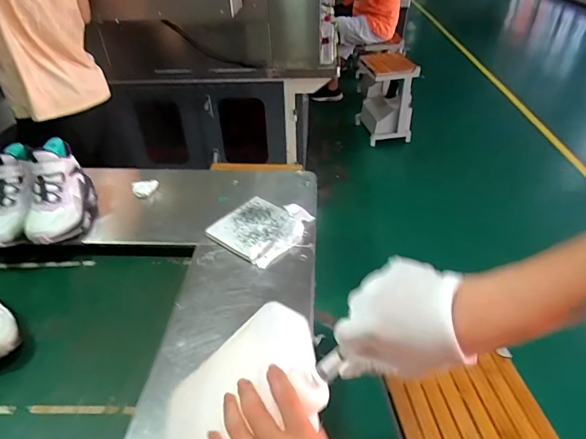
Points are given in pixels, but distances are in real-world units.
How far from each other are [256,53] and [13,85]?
0.93 m

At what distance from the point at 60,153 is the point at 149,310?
0.40 metres

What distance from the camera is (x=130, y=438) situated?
0.52 meters

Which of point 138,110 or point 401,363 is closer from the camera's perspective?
point 401,363

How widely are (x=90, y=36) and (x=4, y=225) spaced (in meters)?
1.12

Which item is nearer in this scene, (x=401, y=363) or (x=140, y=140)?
(x=401, y=363)

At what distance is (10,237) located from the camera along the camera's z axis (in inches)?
30.80

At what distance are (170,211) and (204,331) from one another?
39.1cm

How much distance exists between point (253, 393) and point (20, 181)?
74.2cm

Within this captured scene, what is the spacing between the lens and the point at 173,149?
200.4 centimetres

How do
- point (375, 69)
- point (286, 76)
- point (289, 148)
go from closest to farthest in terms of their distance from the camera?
point (286, 76) → point (289, 148) → point (375, 69)

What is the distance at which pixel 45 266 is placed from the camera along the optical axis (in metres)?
0.81

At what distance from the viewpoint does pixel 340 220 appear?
204.8 centimetres

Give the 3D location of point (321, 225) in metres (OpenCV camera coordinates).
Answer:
(0.142, 0.029, 1.992)

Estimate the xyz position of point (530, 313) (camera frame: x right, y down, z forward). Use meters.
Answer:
(0.178, 0.071, 0.301)

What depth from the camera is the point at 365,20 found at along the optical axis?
2.62 m

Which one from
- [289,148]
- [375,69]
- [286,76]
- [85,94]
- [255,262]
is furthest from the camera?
[375,69]

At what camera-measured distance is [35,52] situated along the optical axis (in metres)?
1.20

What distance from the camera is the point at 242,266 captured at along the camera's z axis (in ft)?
2.46

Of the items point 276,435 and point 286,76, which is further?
point 286,76

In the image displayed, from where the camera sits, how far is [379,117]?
8.606 ft

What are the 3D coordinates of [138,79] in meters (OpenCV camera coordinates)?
(-0.686, -0.621, 1.781)
